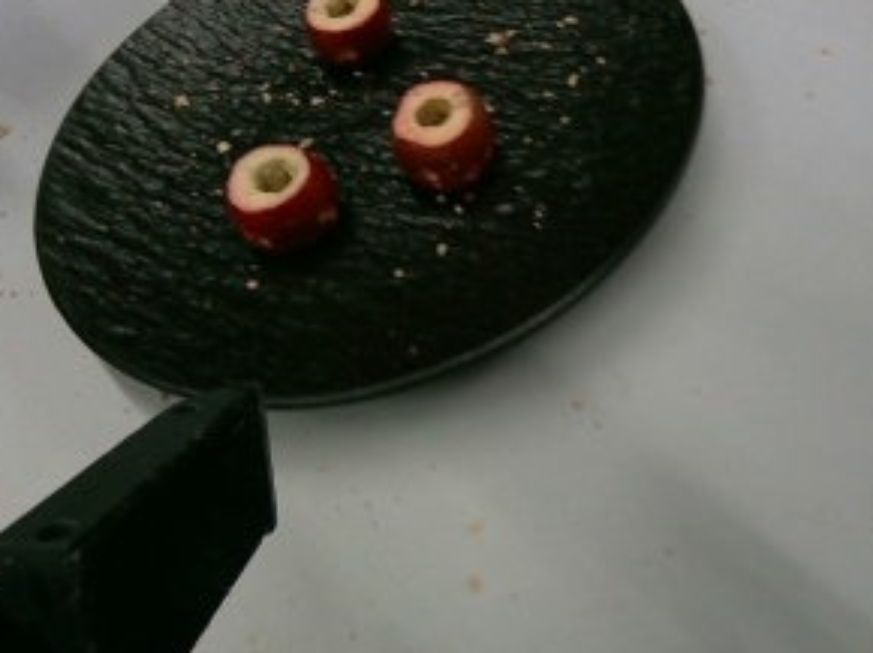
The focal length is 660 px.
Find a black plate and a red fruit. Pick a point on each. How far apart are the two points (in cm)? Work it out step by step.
Black plate: pixel (438, 275), depth ≈ 17.6 cm
Red fruit: pixel (278, 191), depth ≈ 18.9 cm
Difference across the image ≈ 5.5 cm
Depth difference = 18.9 − 17.6 = 1.3 cm
Total distance = √(difference across the image² + depth difference²) = √(5.5² + 1.3²) = 5.7 cm
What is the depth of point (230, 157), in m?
0.217
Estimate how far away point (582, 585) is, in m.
0.145
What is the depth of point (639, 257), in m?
0.184
